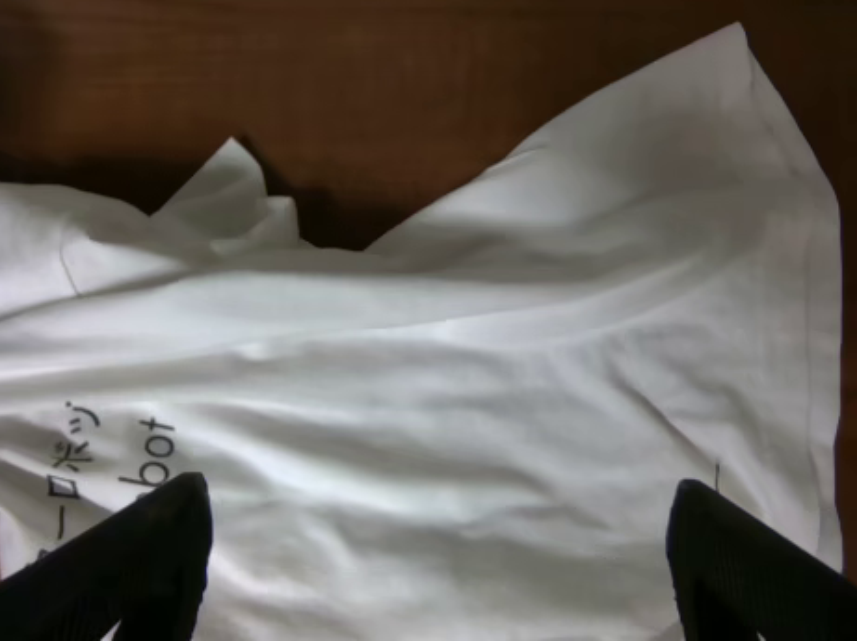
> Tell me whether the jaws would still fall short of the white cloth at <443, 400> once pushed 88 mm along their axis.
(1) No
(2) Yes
2
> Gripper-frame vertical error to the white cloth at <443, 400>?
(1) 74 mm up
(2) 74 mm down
2
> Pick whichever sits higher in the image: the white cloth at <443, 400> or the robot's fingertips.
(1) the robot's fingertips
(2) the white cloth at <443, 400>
2
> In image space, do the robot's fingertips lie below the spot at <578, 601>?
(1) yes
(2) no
2
